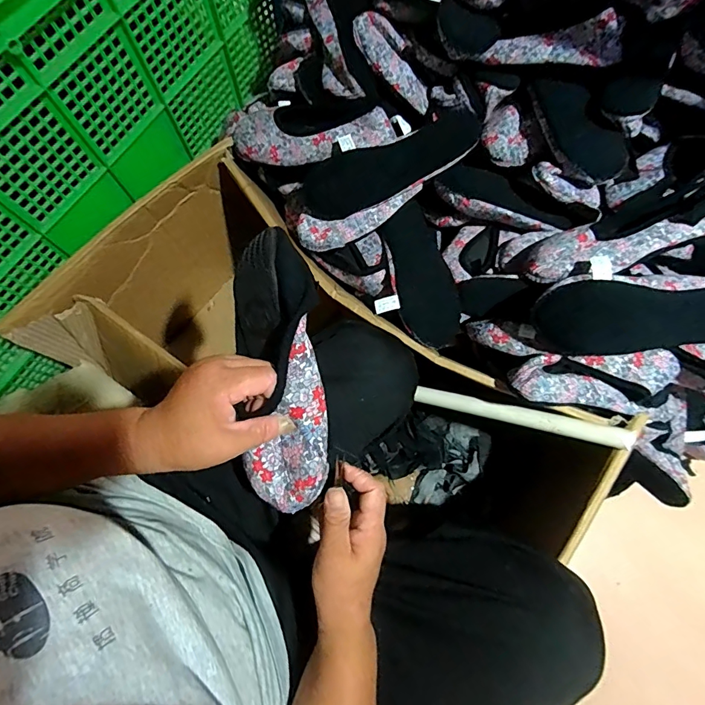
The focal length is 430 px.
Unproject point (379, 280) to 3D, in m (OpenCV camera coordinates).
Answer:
(0.040, -0.109, 0.641)

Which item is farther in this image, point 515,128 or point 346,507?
point 515,128

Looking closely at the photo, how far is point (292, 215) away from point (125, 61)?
30.5 cm

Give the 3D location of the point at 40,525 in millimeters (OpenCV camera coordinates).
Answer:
(-194, 107, 263)

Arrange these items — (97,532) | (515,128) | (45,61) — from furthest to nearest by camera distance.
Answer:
(515,128) → (45,61) → (97,532)

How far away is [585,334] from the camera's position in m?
0.552

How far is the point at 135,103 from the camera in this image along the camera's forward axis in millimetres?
636

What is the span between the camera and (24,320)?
597mm

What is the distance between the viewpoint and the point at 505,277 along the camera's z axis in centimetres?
60.6

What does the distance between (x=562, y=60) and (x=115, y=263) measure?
2.354 ft

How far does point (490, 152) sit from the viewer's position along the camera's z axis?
0.649m

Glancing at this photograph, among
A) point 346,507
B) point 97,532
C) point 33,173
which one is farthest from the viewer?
point 33,173

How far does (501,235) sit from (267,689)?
633 mm

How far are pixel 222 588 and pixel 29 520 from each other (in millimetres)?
163

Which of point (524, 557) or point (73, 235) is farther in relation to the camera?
point (73, 235)

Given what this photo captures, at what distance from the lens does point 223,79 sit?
771 mm

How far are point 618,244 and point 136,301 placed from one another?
74.3 cm

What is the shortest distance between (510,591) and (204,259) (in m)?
0.706

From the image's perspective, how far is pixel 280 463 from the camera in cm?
37.2

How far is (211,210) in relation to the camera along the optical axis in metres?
0.733

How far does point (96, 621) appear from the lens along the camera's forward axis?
24.6 centimetres

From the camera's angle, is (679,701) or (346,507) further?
(679,701)

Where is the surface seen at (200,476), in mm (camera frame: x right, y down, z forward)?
(-148, 120, 414)
